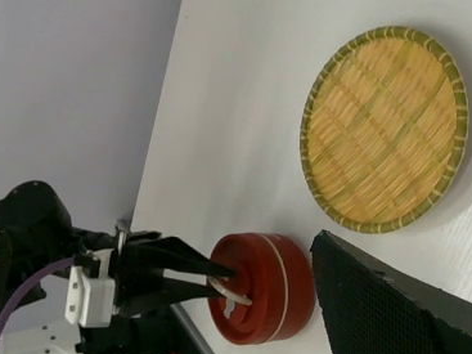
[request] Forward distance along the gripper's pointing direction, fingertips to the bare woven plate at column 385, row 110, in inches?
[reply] 9.5 in.
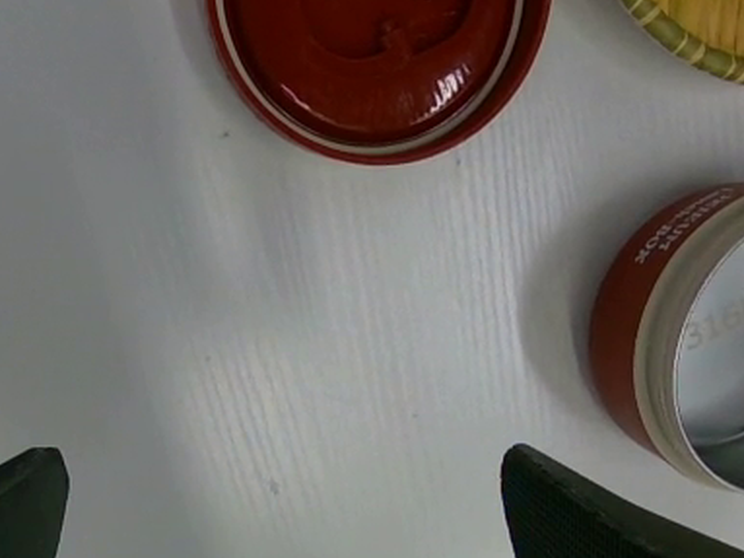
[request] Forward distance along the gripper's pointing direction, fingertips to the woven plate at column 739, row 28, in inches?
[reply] 7.3 in.
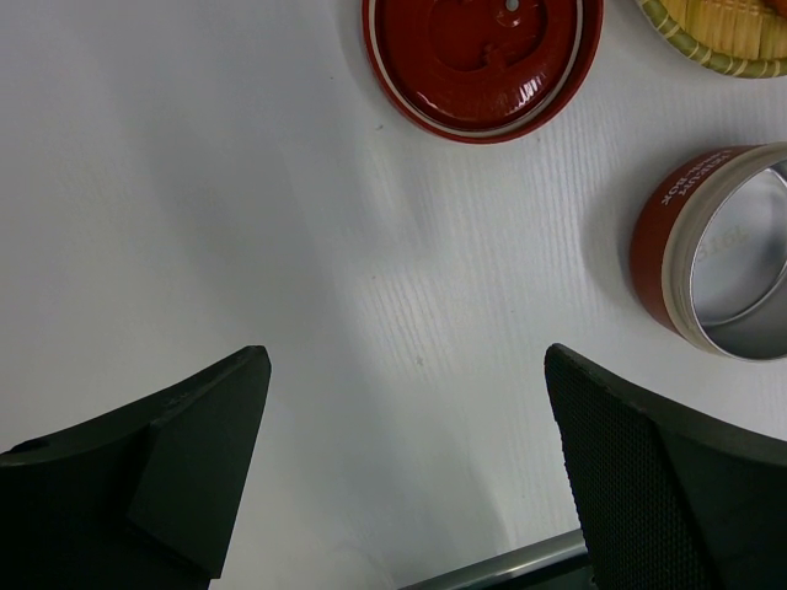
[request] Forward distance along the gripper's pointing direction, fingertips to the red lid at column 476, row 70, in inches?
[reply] 6.3 in.
